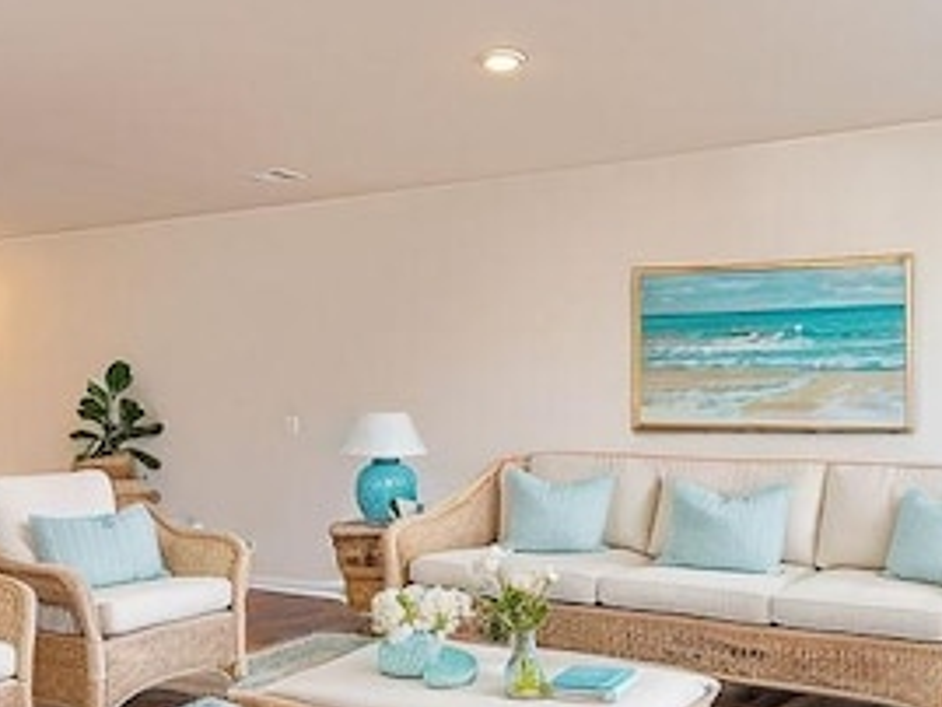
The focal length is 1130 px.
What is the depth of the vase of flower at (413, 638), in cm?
318.6
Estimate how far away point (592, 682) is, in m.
2.945
